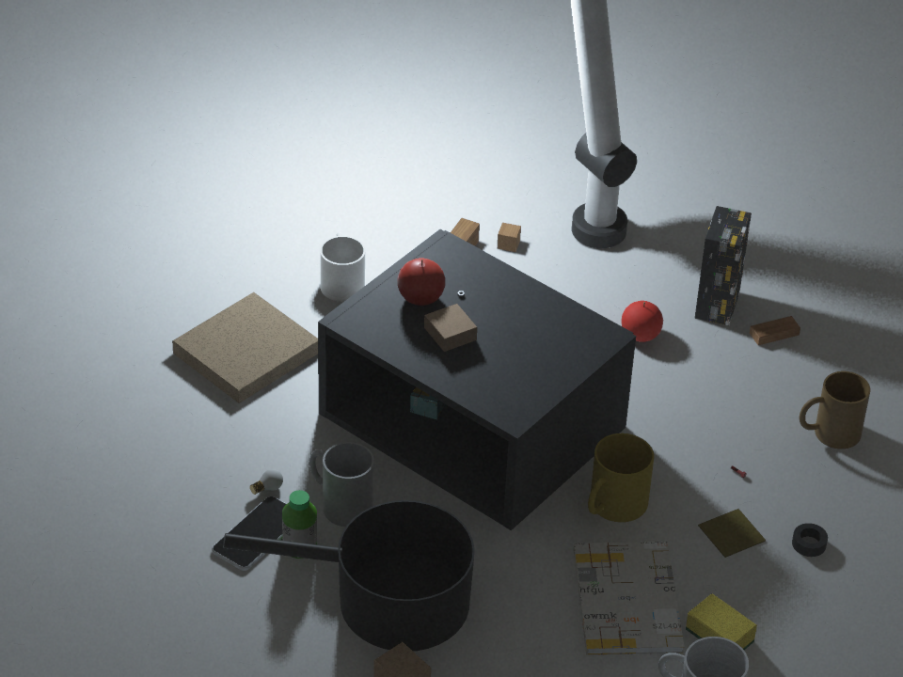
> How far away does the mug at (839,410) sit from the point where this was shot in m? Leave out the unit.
3.85
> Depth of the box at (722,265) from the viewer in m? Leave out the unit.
4.04
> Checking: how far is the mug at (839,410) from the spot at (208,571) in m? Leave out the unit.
1.03
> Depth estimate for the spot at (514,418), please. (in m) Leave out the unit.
3.65
